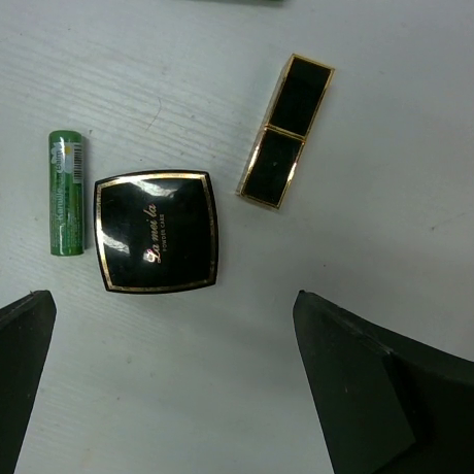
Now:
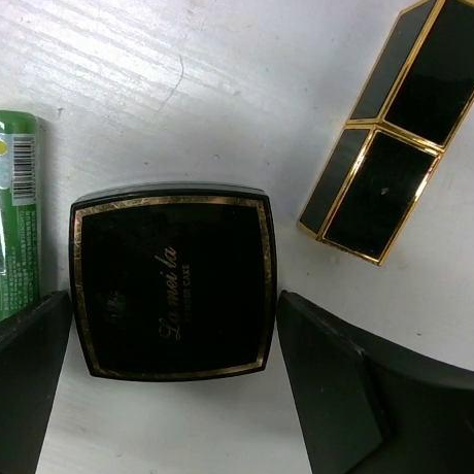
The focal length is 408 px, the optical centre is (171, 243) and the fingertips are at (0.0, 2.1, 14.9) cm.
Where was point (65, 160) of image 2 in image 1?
[93, 159]
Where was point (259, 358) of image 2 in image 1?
[211, 275]
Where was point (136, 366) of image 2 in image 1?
[134, 282]
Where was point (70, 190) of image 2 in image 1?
[97, 175]
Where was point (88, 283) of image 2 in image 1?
[104, 229]
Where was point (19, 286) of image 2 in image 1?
[75, 232]
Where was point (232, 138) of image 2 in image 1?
[191, 143]
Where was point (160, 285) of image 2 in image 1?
[147, 228]
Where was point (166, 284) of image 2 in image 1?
[150, 227]
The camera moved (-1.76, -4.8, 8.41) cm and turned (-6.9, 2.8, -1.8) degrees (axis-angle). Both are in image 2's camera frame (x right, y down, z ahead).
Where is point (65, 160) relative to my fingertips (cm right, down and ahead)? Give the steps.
Same point in image 1: (93, 159)
Lens distortion: small
With the camera's turn undone = (93, 159) rotated by (6.9, -2.8, 1.8) degrees = (73, 102)
Disparity in y = 102 − 160 = -58 px
Pixels from centre = 102 − 243 = -141 px
Depth = (focal length × move down − pixels from centre × move ahead) / disparity = (408 × (-4.8) − (-141) × 8.41) / (-58) = (-1958.4 − (-1185.81)) / (-58) = -772.59 / (-58) = 13.3 cm
Right of the camera = (x − centre x) × depth / focal length = (65 − 171) × 13.3 / 408 = -3.5 cm
Down from the camera = (y − centre y) × depth / focal length = (160 − 243) × 13.3 / 408 = -2.7 cm
Offset = (right, down, depth) − fingertips = (-3.5, -2.7, 13.3) − (0.0, 2.1, 14.9) = (-3.5, -4.8, -1.6) cm
Between the fingers? no
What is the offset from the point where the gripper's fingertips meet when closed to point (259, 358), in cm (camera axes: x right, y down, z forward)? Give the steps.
Same point in image 1: (211, 275)
Lens distortion: small
With the camera's turn undone = (211, 275) rotated by (6.9, -2.8, 1.8) degrees = (191, 227)
Disparity in y = 227 − 358 = -131 px
Pixels from centre = 227 − 243 = -16 px
Depth = (focal length × move down − pixels from centre × move ahead) / disparity = (408 × (-4.8) − (-16) × 8.41) / (-131) = (-1958.4 − (-134.56)) / (-131) = -1823.84 / (-131) = 13.9 cm
Right of the camera = (x − centre x) × depth / focal length = (259 − 171) × 13.9 / 408 = 3.0 cm
Down from the camera = (y − centre y) × depth / focal length = (358 − 243) × 13.9 / 408 = 3.9 cm
Offset = (right, down, depth) − fingertips = (3.0, 3.9, 13.9) − (0.0, 2.1, 14.9) = (3.0, 1.8, -1.0) cm
Between the fingers? maybe
